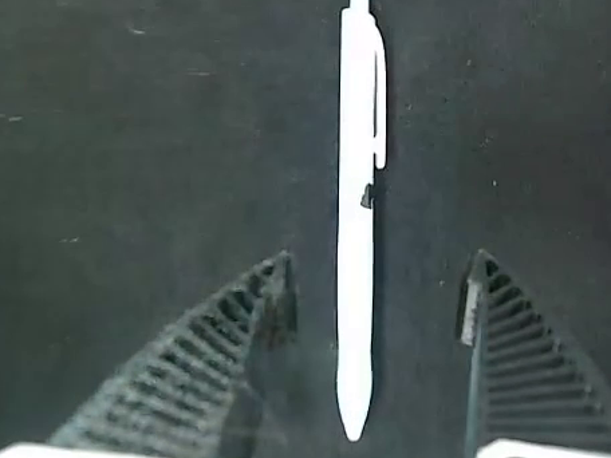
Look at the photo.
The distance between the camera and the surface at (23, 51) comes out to 204 mm.
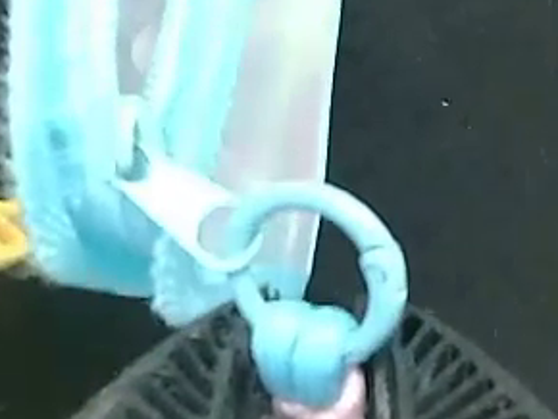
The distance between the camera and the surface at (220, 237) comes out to 125 mm.
